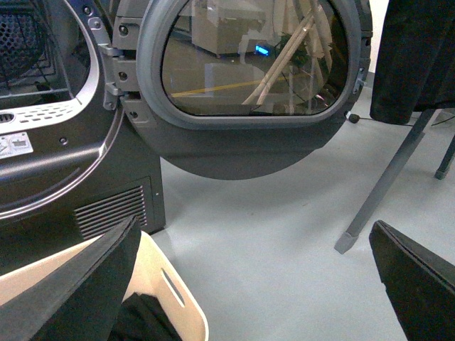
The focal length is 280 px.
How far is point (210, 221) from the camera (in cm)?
86.5
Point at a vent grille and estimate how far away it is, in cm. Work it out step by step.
Pixel: (95, 218)
Opposite edges: (76, 221), (144, 205)
Span in the image = sqrt((144 - 76)^2 + (221 - 205)^2) = 70 px
Real span: about 15.3 cm
Distance from the camera = focal length * real span / span in the image = 280 * 15.3 / 70 = 61.2 cm
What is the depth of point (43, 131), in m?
0.508
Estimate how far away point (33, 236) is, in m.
0.574
